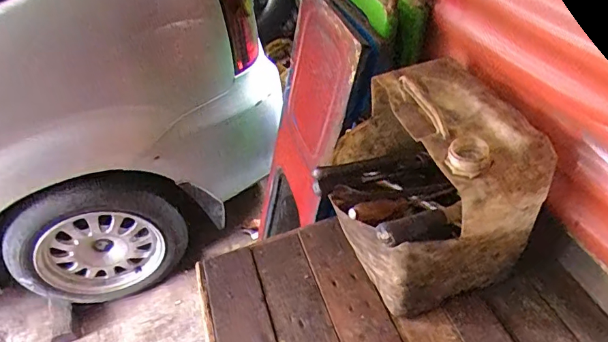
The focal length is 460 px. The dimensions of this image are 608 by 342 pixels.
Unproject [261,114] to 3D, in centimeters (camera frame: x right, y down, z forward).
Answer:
(-14.0, -18.5, 150.4)

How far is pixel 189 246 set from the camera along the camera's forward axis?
166.8 cm

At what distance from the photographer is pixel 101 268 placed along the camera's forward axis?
61.84 inches

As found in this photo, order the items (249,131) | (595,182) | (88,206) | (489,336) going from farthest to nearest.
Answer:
(249,131) > (88,206) > (489,336) > (595,182)

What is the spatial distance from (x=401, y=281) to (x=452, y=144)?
0.728ft

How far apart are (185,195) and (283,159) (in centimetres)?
43.8

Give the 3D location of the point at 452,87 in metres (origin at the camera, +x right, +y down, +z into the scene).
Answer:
(0.232, -0.131, 0.717)

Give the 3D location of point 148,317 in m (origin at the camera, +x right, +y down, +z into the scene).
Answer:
(-0.551, 0.517, 1.617)

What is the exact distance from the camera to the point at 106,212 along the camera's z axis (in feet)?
4.644

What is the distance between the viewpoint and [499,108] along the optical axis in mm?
659

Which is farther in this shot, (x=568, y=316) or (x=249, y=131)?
(x=249, y=131)

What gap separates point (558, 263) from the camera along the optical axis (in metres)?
0.799

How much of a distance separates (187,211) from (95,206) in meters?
0.308

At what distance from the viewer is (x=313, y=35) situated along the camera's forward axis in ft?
3.514

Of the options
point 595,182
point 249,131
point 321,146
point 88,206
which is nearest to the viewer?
point 595,182

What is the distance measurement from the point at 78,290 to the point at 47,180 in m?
0.478

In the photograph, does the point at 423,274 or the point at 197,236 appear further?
the point at 197,236

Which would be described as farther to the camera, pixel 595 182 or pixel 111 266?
pixel 111 266

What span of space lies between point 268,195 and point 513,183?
37.36 inches

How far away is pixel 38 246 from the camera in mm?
1426

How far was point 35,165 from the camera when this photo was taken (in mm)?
1251

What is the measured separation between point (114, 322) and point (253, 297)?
102.0 cm

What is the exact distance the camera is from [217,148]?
150.0 cm
